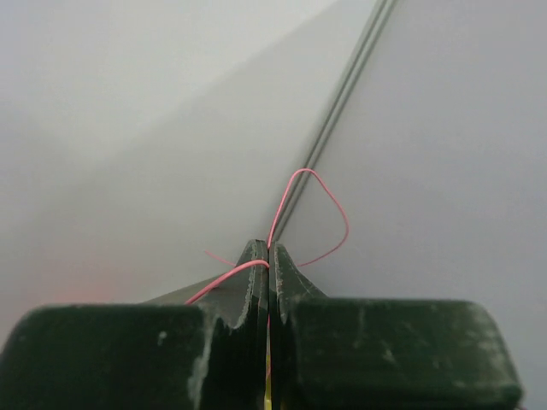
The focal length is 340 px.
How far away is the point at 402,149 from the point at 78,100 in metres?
0.66

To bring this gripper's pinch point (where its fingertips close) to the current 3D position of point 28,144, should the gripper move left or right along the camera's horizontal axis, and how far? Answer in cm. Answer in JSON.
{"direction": "left", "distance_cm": 32.0}

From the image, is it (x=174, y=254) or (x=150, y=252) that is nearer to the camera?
(x=150, y=252)

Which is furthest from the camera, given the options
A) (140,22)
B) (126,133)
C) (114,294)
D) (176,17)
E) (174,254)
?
(174,254)

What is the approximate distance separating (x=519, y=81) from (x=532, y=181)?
0.629ft

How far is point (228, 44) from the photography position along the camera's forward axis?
0.56 m

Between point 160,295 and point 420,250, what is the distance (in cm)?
64.6

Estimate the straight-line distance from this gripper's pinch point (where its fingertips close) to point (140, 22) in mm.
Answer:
436

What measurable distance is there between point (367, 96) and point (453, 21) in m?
0.23

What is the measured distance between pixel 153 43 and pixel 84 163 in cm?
20.6

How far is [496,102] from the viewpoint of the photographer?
0.66m

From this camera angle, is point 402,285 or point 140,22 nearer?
point 140,22

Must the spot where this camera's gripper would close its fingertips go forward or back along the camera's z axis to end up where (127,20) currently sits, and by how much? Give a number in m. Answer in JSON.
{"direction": "forward", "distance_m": 0.286}

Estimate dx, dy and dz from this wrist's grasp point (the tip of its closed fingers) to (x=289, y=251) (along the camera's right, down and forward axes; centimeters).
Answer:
(4.9, 12.0, 88.6)

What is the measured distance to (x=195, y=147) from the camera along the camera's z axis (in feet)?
2.10

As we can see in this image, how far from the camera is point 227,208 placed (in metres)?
0.83

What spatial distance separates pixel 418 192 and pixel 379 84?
274mm

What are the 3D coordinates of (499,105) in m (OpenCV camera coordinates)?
(0.443, -0.199, 0.653)

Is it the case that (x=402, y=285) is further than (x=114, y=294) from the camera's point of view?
Yes

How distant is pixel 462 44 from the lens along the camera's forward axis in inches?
26.89

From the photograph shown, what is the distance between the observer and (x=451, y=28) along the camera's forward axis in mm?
693

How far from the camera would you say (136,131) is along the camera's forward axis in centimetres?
53.4

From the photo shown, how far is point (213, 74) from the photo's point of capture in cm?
57.2

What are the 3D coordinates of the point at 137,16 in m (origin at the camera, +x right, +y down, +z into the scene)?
(-0.182, -0.252, 0.439)

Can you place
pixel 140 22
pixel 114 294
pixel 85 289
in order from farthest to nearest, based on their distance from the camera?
pixel 114 294, pixel 85 289, pixel 140 22

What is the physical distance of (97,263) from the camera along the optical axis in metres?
0.64

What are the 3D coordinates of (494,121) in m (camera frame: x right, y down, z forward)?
(0.439, -0.170, 0.662)
